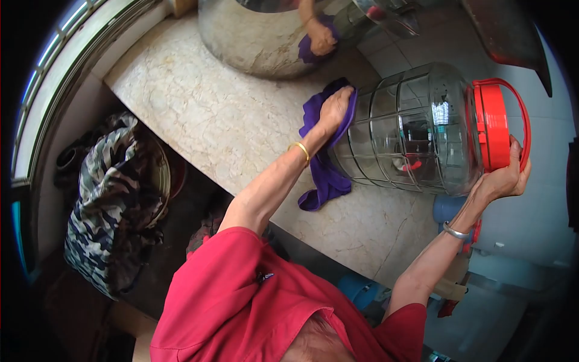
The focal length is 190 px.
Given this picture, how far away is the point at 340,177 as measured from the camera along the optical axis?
456 millimetres

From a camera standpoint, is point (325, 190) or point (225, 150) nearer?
point (225, 150)

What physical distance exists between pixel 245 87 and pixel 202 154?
0.172 metres

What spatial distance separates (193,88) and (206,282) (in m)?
0.364

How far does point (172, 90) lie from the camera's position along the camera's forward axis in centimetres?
29.0

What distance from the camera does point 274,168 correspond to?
303 mm

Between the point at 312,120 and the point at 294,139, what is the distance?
6.2cm

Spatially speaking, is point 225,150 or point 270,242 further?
point 270,242

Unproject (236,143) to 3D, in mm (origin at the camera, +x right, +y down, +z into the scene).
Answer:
(-125, -86, 367)

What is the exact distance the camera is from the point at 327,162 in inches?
17.09

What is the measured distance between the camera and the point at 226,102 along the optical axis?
1.136 feet

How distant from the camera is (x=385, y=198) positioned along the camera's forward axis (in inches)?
22.75

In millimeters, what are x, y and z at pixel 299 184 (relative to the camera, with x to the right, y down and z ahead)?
(6, 0, 440)

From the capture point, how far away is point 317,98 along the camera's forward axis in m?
0.400

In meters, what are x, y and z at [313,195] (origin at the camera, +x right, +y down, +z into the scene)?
(0.037, 0.025, 0.433)

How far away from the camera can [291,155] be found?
0.316 meters

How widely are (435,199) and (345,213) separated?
2.052 ft

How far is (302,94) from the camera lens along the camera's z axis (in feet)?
1.369

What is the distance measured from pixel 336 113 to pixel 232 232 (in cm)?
28.0

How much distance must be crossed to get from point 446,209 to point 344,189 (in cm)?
69.9

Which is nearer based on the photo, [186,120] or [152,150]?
[186,120]
